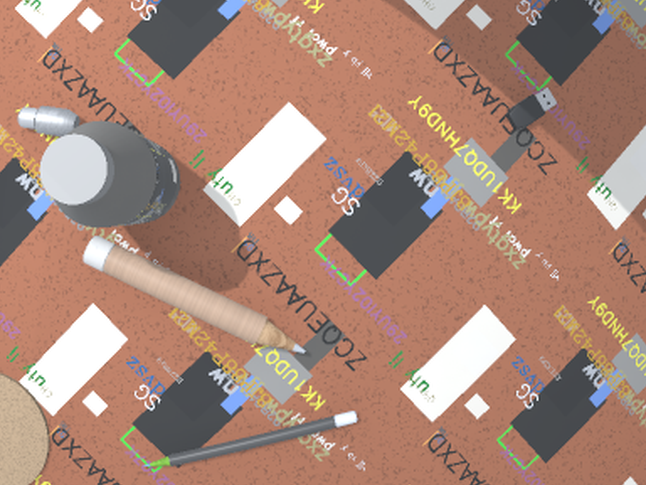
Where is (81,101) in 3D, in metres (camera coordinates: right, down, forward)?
(-0.151, -0.091, 0.408)

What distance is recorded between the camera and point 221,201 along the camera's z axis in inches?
16.44

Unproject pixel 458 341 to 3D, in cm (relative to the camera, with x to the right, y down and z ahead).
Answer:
(8.8, 6.2, 43.2)

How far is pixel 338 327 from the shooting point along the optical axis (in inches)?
16.78

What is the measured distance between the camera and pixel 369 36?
0.419 metres

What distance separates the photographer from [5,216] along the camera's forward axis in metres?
0.408

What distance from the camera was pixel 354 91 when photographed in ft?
1.378

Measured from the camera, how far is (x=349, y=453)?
0.431 meters

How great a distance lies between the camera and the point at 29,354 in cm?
41.4

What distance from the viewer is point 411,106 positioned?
1.387ft

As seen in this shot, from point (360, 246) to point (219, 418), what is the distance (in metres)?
0.141
